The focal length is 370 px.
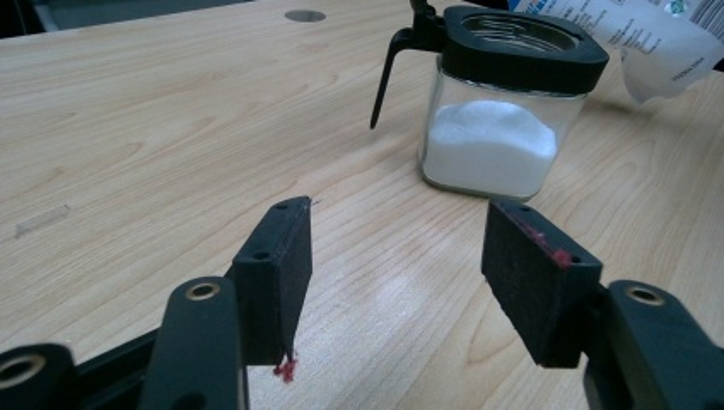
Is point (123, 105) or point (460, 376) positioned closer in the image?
point (460, 376)

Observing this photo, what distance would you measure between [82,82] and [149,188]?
0.510ft

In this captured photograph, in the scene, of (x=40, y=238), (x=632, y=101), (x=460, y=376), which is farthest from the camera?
(x=632, y=101)

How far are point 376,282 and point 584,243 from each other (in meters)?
0.11

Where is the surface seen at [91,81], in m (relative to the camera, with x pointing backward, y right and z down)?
(-0.285, -0.210, -0.096)

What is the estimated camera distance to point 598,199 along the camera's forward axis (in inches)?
8.65

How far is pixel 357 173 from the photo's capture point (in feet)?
0.73

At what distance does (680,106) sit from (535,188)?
235 millimetres

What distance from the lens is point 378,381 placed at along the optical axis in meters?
0.13

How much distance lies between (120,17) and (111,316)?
157.4 centimetres

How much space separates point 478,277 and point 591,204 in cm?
9.8

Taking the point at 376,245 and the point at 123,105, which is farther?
the point at 123,105

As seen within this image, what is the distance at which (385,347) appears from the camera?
14.3cm

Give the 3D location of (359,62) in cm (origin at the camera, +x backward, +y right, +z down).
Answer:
(-35.1, -0.3, -13.6)

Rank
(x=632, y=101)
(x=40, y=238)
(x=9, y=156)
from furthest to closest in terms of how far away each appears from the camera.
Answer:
(x=632, y=101), (x=9, y=156), (x=40, y=238)

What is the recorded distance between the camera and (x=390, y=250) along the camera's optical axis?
7.06 inches

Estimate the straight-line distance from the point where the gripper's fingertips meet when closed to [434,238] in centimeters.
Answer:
7.9

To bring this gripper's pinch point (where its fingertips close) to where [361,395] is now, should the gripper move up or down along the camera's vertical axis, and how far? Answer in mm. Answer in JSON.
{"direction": "down", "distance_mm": 59}

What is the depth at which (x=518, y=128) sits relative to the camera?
0.601 feet

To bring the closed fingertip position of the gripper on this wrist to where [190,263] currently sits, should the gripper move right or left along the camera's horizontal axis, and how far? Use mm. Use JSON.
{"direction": "left", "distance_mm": 86}

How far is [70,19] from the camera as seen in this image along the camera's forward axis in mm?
1233

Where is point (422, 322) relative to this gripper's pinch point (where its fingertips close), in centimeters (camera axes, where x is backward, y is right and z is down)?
(-3.9, 1.5, 4.0)

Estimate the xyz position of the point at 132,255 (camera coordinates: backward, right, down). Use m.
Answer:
(-0.166, -0.104, 0.023)

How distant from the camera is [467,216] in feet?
0.66

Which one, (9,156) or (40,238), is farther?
(9,156)

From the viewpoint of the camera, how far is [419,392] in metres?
0.13
